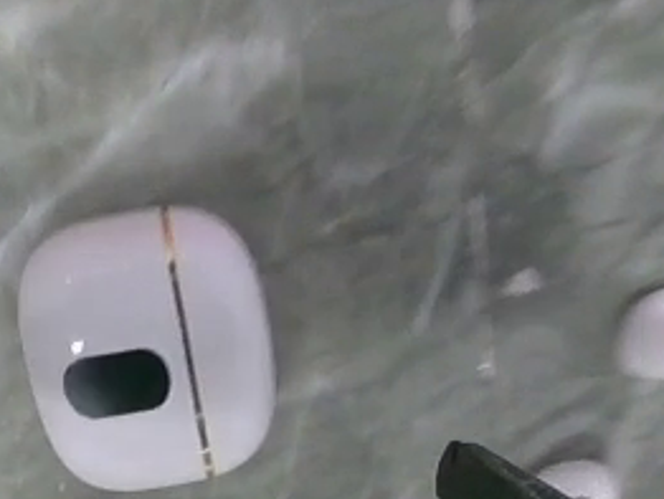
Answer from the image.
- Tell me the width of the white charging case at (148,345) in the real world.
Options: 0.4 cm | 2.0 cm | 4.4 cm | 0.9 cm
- 4.4 cm
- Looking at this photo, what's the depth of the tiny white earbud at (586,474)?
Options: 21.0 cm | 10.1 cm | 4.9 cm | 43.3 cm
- 21.0 cm
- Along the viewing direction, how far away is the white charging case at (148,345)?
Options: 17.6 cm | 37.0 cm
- 17.6 cm
